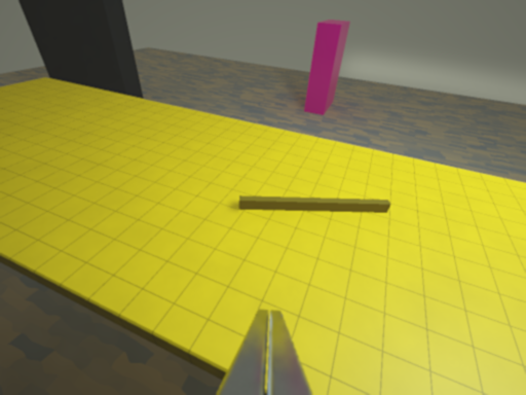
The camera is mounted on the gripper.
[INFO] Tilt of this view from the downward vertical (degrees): 52
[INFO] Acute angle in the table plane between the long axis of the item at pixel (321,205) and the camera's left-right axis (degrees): 2
